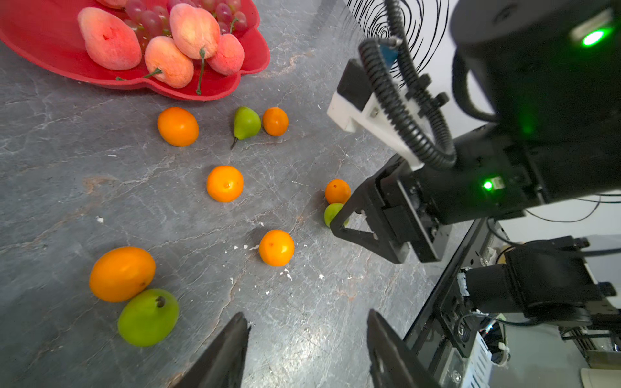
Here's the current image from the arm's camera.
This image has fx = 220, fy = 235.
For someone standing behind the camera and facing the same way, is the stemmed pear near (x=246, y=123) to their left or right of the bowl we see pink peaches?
right
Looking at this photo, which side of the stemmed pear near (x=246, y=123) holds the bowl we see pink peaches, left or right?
left
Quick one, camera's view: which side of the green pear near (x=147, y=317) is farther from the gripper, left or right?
left
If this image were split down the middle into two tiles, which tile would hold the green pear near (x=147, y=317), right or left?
left
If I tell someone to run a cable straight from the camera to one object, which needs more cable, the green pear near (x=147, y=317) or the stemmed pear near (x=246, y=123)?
the stemmed pear
